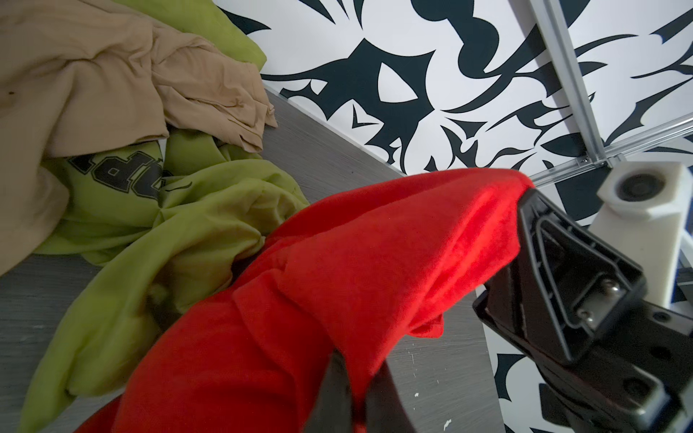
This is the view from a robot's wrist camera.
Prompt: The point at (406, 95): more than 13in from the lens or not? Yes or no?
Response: Yes

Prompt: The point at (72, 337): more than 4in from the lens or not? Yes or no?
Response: Yes

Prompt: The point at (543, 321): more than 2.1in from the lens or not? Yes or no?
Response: Yes

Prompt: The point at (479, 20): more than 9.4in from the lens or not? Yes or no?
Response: Yes

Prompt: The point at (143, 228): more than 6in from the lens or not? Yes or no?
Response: Yes

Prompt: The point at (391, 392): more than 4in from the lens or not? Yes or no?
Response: No

